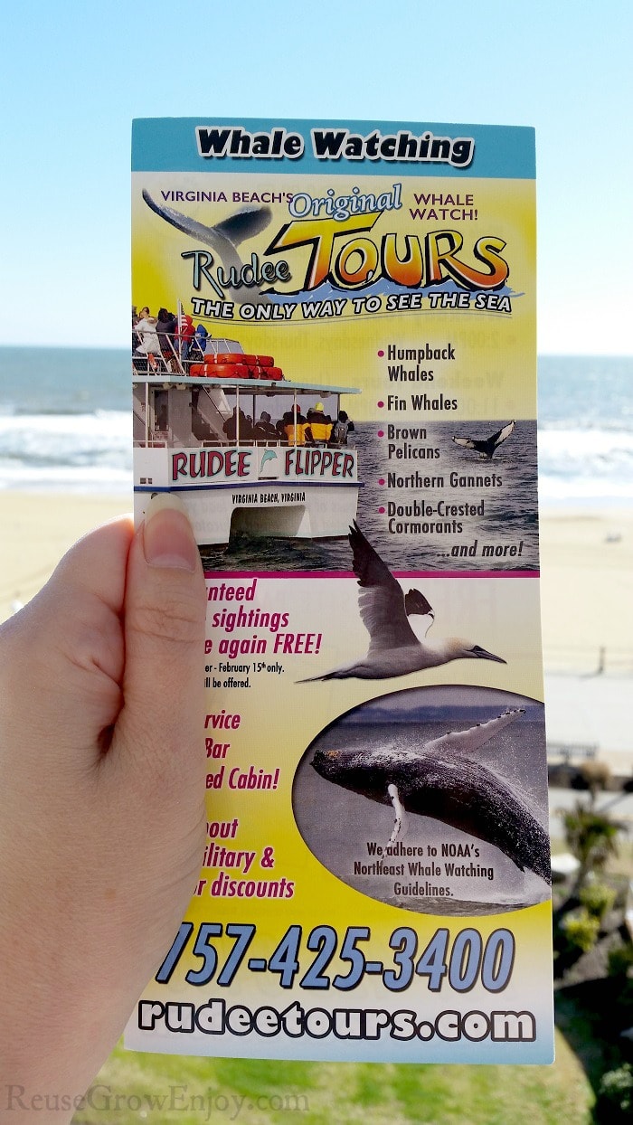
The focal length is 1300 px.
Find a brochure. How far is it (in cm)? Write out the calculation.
Pixel: (355, 584)
Endpoints: (328, 125), (375, 1056)
Span in the image = √((375 − 328)² + (1056 − 125)²) = 932 px
True span ≈ 22.8 cm
Distance = focal length × true span ÷ span in the image = 1300 × 22.8 ÷ 932 = 31.8 cm
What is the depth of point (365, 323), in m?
0.314
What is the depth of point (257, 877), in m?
0.321
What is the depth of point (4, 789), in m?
0.299
